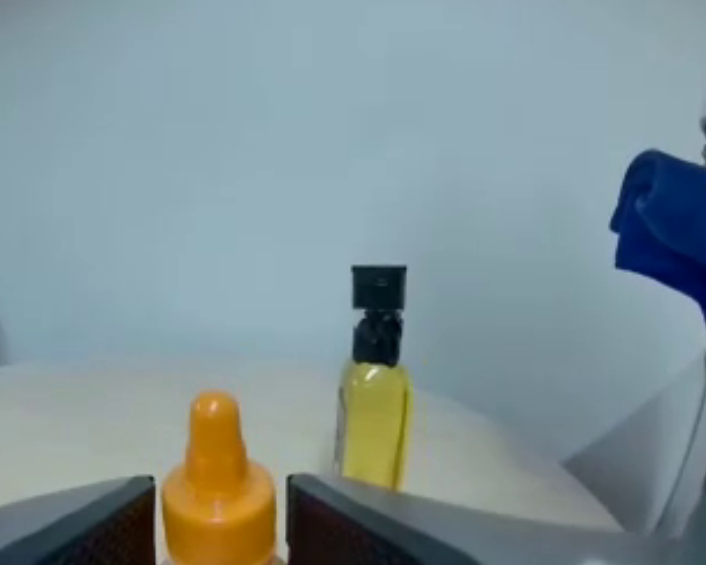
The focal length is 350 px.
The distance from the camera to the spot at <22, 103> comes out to 70.7 cm.
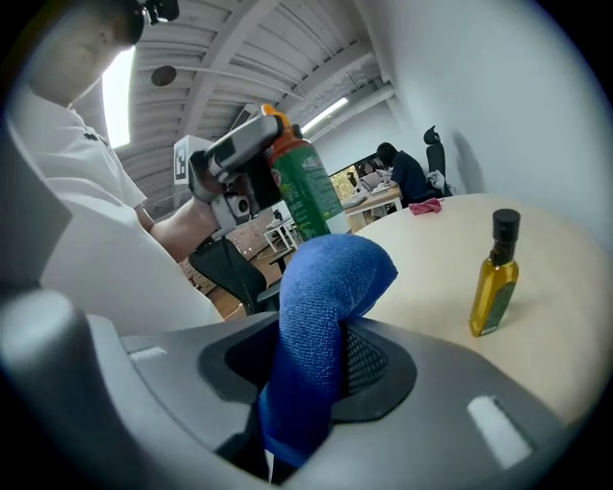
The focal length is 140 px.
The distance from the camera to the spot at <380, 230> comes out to 68.0 cm.
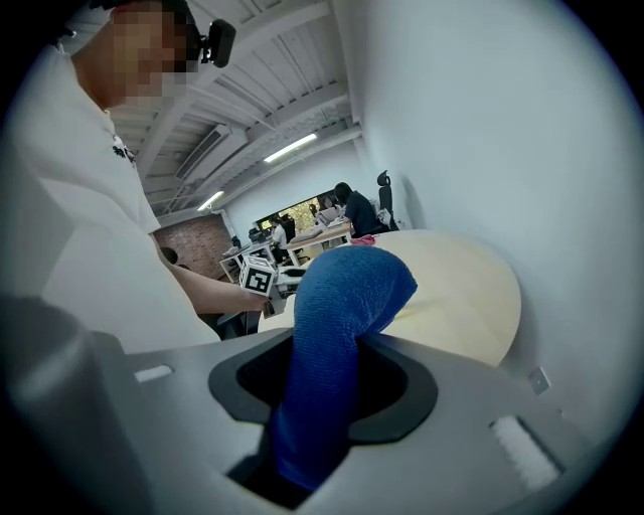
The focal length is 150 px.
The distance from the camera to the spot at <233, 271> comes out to 436.1 cm.
